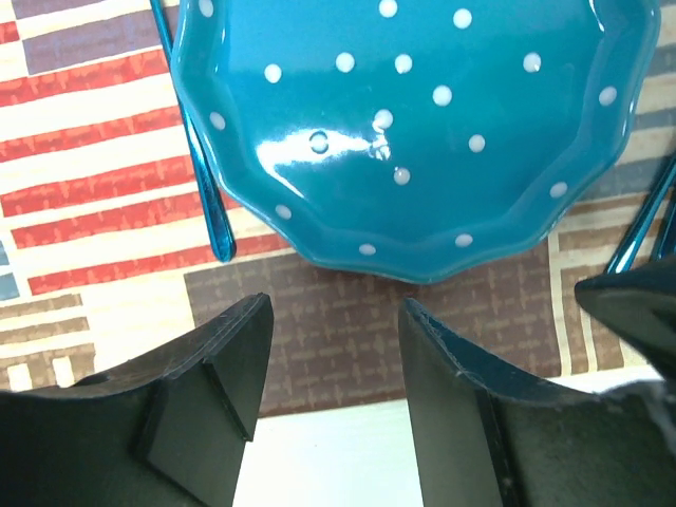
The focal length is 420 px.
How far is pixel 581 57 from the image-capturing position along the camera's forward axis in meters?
0.18

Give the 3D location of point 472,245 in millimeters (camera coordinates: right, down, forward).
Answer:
(59, -5, 187)

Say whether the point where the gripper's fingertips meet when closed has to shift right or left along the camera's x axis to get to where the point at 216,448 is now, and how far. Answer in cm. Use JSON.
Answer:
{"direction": "left", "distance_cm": 2.5}

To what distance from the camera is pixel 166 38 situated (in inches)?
7.36

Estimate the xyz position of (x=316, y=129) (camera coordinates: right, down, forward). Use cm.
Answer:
(-1.2, -5.8, 18.8)

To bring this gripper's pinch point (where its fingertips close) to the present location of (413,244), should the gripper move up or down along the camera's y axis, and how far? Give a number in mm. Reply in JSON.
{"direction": "up", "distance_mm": 22}

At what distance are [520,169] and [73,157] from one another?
0.21m

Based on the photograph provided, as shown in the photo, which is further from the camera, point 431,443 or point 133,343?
point 133,343

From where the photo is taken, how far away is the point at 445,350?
9.4 cm

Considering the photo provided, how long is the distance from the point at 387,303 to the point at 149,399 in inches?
6.17

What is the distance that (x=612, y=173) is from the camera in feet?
0.65

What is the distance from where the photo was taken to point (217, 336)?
0.339 ft

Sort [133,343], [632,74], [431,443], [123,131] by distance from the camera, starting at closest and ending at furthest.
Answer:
[431,443] < [632,74] < [123,131] < [133,343]

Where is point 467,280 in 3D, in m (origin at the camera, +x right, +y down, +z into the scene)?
(0.063, 0.012, 0.209)

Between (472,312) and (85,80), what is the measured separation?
8.62 inches

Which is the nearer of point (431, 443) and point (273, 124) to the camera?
point (431, 443)

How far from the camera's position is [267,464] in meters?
0.23

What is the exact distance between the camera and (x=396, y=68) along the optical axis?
0.599 ft

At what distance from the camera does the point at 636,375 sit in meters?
0.21

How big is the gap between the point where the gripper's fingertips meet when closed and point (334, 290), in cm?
6.2

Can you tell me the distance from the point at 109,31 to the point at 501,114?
183mm

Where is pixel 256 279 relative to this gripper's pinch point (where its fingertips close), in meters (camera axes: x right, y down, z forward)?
(-0.039, -0.005, 0.061)

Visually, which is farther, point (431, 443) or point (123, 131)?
point (123, 131)

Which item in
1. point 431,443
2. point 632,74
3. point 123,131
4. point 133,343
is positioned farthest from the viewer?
point 133,343

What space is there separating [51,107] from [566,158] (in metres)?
0.24

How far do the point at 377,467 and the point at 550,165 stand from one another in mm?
181

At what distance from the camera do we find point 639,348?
12.8cm
